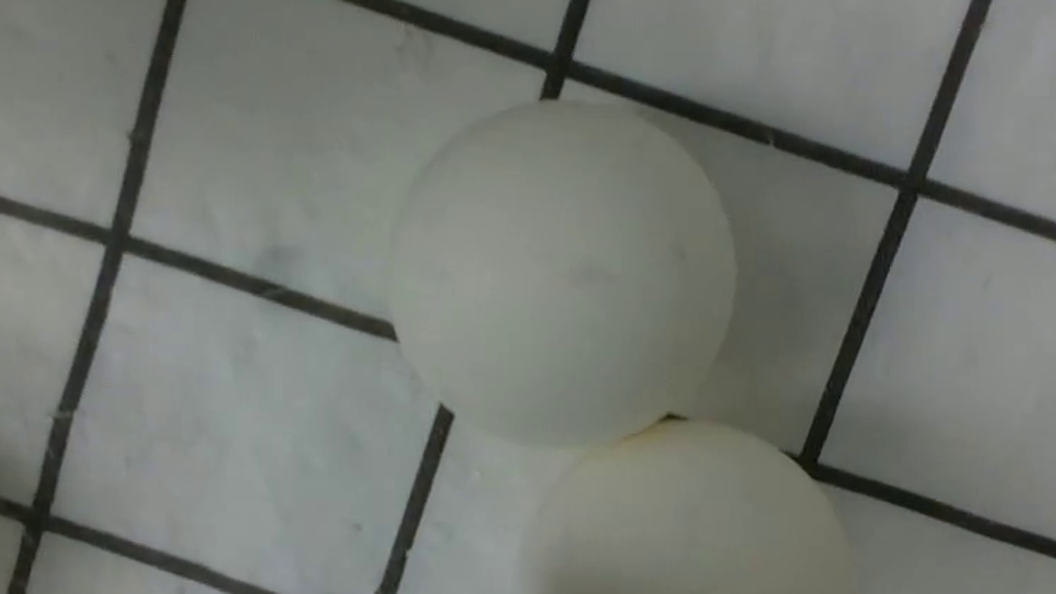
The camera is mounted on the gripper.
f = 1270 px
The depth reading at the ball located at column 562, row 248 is 6 in.
